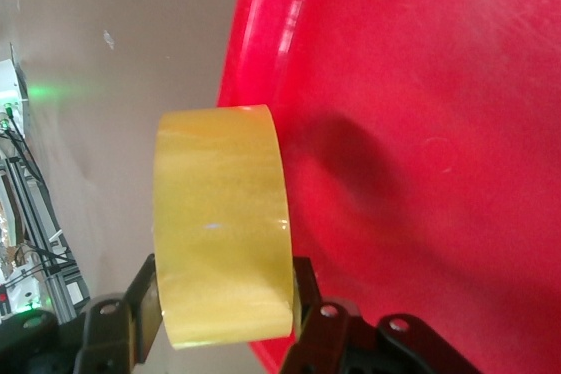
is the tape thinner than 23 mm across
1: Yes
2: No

2

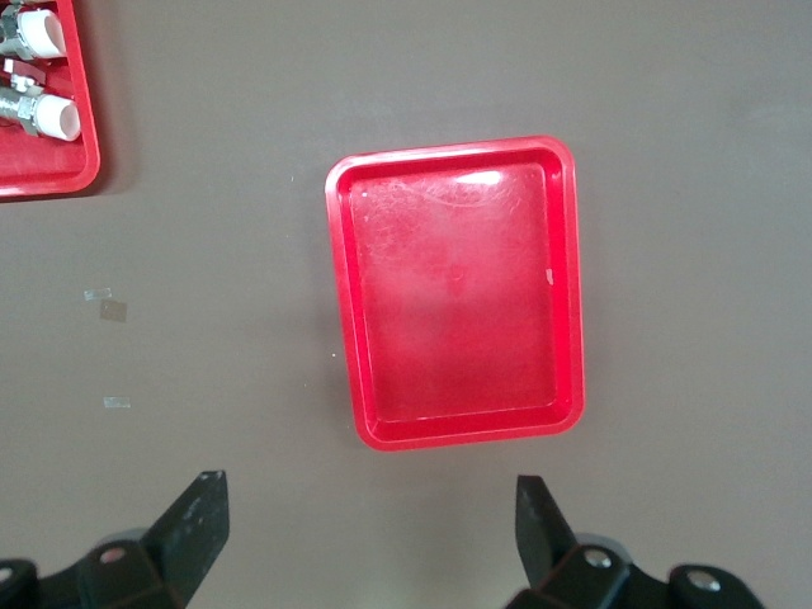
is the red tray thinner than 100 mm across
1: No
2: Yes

1

